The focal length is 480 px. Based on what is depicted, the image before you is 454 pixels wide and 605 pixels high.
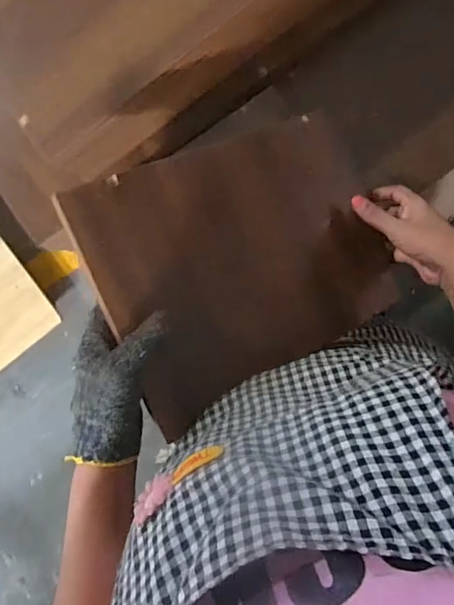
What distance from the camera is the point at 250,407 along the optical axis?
16.21 inches

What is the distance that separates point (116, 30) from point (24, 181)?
0.239 m

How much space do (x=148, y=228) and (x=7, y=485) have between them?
1532 mm

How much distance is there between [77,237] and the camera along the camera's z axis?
390 mm

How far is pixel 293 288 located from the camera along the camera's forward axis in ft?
1.752

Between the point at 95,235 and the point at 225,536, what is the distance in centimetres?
25.6

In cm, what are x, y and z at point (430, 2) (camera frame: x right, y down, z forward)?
(26.4, -38.9, 62.5)

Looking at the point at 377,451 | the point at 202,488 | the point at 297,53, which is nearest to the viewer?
the point at 377,451

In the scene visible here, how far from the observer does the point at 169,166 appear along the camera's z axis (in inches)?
17.59

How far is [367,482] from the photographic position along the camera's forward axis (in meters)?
0.263

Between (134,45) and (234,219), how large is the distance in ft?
0.659

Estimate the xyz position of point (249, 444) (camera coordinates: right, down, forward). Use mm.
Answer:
(15, 97, 328)

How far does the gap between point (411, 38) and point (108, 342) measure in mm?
565

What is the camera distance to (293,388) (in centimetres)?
41.3

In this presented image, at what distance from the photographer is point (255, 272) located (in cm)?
51.1

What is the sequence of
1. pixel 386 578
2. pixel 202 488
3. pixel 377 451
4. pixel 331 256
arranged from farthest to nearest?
pixel 331 256 → pixel 202 488 → pixel 377 451 → pixel 386 578

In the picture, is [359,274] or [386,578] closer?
[386,578]

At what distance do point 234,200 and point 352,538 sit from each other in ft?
1.128

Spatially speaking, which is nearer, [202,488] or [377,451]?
[377,451]

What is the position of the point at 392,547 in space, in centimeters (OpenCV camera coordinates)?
(7.6, 11.2, 22.1)

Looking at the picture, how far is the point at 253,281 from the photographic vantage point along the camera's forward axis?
20.06 inches

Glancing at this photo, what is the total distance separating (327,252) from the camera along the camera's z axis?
55.0 centimetres

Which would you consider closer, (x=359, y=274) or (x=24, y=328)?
(x=359, y=274)
